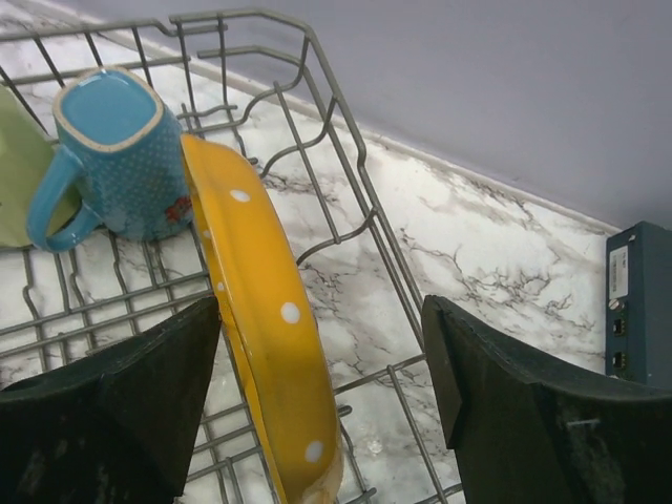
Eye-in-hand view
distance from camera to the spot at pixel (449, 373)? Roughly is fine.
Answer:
122 millimetres.
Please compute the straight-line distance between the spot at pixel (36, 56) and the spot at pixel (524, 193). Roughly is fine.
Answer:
462 millimetres.
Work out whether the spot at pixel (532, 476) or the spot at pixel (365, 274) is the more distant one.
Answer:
The spot at pixel (365, 274).
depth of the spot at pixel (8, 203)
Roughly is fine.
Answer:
245 millimetres.
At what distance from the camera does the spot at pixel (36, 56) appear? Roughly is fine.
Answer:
348 millimetres.
